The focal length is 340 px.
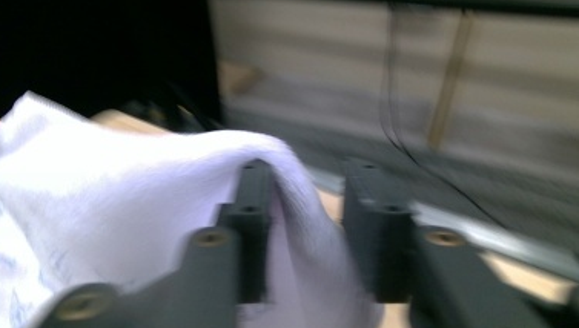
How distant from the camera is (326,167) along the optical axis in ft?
4.818

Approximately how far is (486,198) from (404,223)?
140.6 centimetres

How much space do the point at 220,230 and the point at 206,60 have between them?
1424 mm

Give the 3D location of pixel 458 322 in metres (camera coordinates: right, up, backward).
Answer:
(0.026, -0.024, -0.052)

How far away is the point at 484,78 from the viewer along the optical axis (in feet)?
4.036

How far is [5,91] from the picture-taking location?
3.214 feet

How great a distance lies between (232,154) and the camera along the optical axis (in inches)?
4.78

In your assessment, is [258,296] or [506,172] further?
[506,172]

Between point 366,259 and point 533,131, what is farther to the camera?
point 533,131

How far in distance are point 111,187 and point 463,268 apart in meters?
0.134

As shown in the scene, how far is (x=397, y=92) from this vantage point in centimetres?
141.3

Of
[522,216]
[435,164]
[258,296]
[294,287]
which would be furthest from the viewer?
[435,164]

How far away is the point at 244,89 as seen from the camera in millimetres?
2033

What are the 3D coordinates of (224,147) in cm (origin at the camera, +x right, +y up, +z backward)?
(-2.4, 0.6, -12.3)

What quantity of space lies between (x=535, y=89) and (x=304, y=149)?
89.4 cm

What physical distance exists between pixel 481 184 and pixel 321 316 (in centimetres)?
142.6

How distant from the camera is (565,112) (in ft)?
3.898

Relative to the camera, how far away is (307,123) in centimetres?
171.6

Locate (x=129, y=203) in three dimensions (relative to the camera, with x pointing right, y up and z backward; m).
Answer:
(-0.066, -0.016, -0.135)

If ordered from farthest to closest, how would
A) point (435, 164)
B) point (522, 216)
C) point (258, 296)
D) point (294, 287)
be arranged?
point (435, 164) > point (522, 216) > point (294, 287) > point (258, 296)

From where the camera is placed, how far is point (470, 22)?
113.5cm

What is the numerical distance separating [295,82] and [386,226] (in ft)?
6.647

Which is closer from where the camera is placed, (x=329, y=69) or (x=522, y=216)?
(x=522, y=216)
